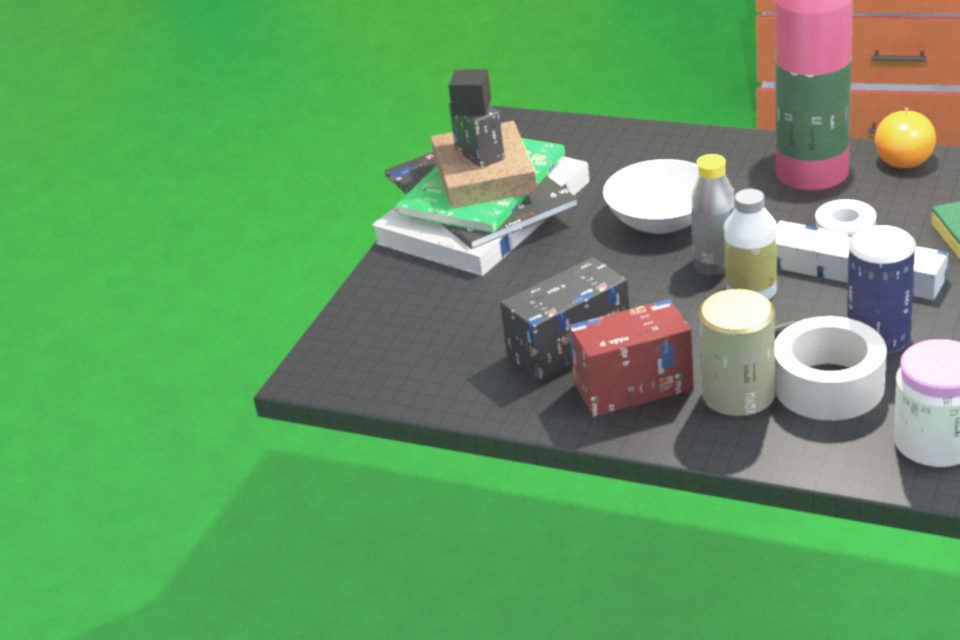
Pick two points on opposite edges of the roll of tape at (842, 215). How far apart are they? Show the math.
Actual size: about 6.5 cm
Endpoints: (817, 211), (874, 221)
Apparent size = sqrt((874 - 817)^2 + (221 - 211)^2) = 58 px
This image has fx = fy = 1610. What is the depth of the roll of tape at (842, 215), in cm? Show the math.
Depth = focal length * actual size / apparent size = 1610 * 6.5 / 58 = 180.4 cm
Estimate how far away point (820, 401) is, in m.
1.59
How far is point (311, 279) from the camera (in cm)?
338.5
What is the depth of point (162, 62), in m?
4.34
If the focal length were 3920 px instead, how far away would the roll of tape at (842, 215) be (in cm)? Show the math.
Depth = focal length * actual size / apparent size = 3920 * 6.5 / 58 = 439.3 cm
